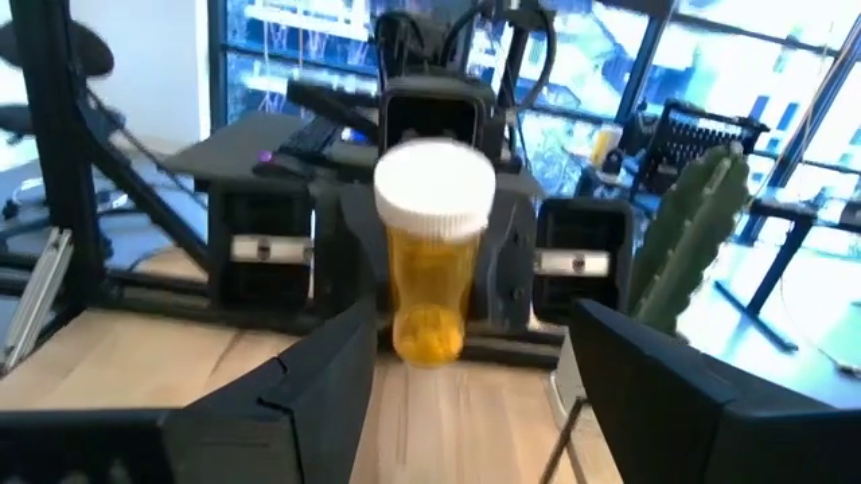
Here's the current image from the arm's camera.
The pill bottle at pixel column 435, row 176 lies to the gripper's left.
